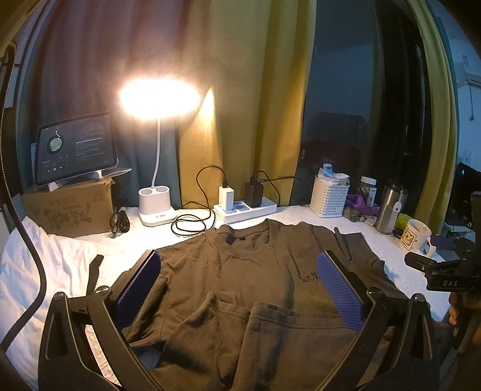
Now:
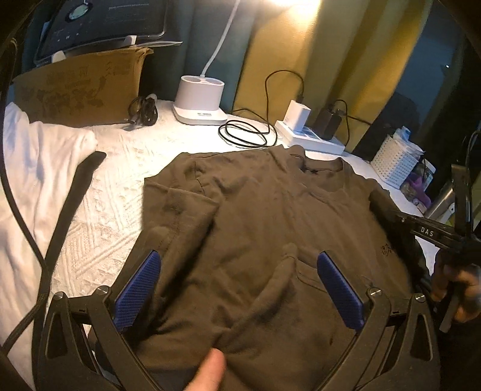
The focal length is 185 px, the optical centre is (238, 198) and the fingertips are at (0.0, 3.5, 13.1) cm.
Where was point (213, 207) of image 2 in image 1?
[164, 279]
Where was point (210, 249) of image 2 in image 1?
[165, 301]
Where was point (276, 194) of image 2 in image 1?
[207, 264]
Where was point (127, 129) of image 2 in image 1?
[112, 236]
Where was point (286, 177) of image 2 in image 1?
[214, 251]
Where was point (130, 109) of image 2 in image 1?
[111, 222]
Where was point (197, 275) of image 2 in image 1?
[158, 315]
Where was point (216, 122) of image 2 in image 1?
[169, 220]
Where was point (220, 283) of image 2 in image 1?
[172, 315]
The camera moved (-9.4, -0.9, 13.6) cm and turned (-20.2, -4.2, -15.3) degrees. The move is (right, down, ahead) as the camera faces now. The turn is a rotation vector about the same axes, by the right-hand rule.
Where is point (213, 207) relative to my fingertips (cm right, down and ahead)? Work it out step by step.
Same point in image 1: (164, 279)
Lens distortion: too large to triangulate
Depth by eye ≈ 15.6 cm
Right of the camera = (x - centre x) · depth / focal length = (213 - 238) · 15.6 / 185 = -2.1 cm
Down from the camera = (y - centre y) · depth / focal length = (207 - 198) · 15.6 / 185 = 0.8 cm
Offset = (right, down, depth) - fingertips = (-2.1, 0.8, 15.6) - (0.0, 3.5, 13.1) = (-2.1, -2.7, 2.5) cm
Is that point where the fingertips would close? no
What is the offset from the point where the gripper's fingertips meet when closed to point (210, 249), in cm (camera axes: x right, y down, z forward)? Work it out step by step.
Same point in image 1: (165, 301)
Lens distortion: too large to triangulate
Depth by eye ≈ 14.5 cm
Right of the camera = (x - centre x) · depth / focal length = (210 - 238) · 14.5 / 185 = -2.2 cm
Down from the camera = (y - centre y) · depth / focal length = (249 - 198) · 14.5 / 185 = 4.0 cm
Offset = (right, down, depth) - fingertips = (-2.2, 4.0, 14.5) - (0.0, 3.5, 13.1) = (-2.2, 0.5, 1.4) cm
Is that point where the fingertips would close? maybe
